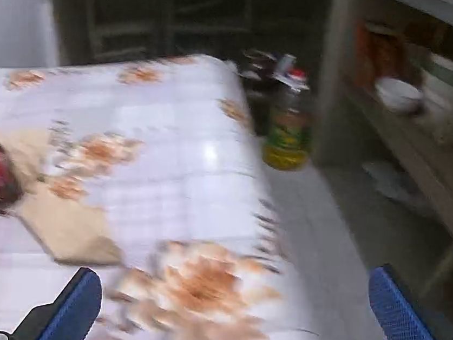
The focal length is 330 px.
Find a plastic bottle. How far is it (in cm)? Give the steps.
Location: (286, 150)
Opposite edges: (284, 169), (293, 68)
Size in pixels = √((293 − 284)² + (169 − 68)²) = 101 px
Real size ≈ 33.4 cm
Distance from the camera = focal length × real size / size in pixels = 330 × 33.4 / 101 = 109.1 cm
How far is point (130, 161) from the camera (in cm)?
35.4
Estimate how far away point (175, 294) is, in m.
0.23
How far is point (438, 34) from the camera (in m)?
0.84
